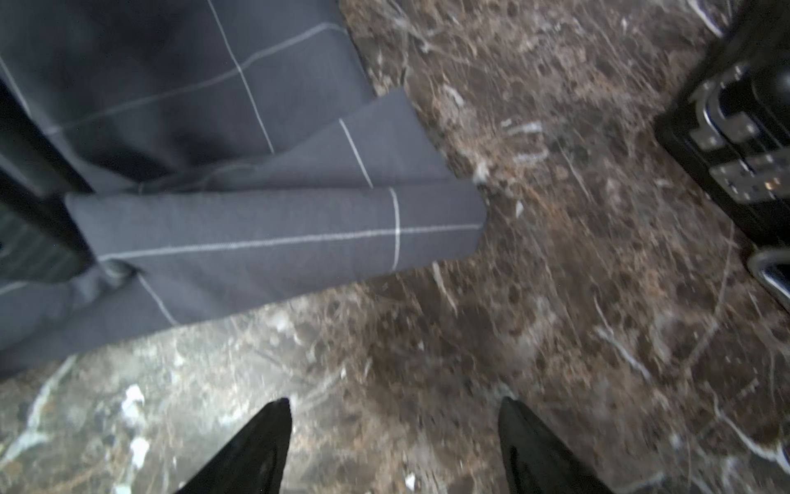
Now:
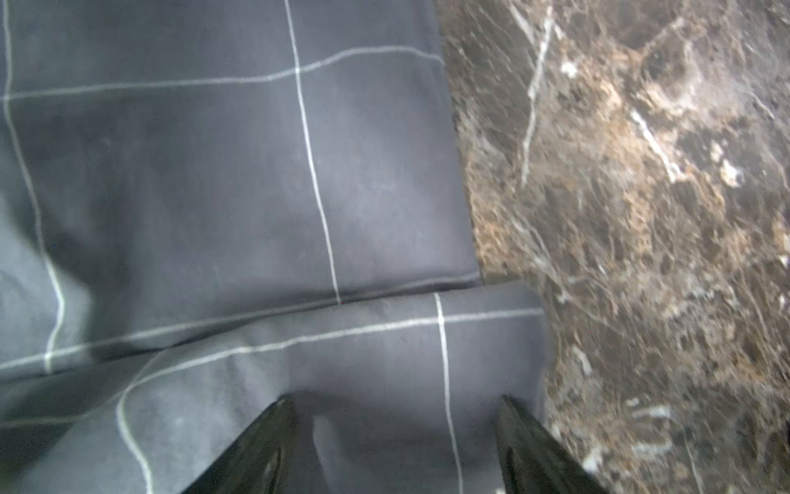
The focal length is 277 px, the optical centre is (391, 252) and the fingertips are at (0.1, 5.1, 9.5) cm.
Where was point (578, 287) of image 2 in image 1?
[438, 38]
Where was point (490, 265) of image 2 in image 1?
[358, 31]
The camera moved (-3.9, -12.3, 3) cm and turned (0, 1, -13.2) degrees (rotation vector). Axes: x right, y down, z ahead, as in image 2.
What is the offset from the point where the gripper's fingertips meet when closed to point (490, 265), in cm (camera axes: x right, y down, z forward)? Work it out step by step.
Same point in image 1: (358, 31)
Lens distortion: small
With the camera's turn undone = (358, 31) rotated by (0, -1, 13.2) degrees = (405, 29)
Shift in y = 29 - 265 = -236 px
Pixels from centre = 29 - 252 = -223 px
Depth = (focal length · move down - pixels from centre · move ahead) / shift = (277 · (-12.3) - (-223) · 3) / (-236) = (-3407.1 - (-669)) / (-236) = -2738.1 / (-236) = 11.6 cm
Right of the camera = (x - centre x) · depth / focal length = (490 - 391) · 11.6 / 277 = 4.1 cm
Down from the camera = (y - centre y) · depth / focal length = (265 - 252) · 11.6 / 277 = 0.5 cm
Offset = (right, down, depth) - fingertips = (4.1, 0.5, 11.6) - (0.1, 5.1, 9.5) = (4.0, -4.6, 2.1) cm
Between the fingers? no
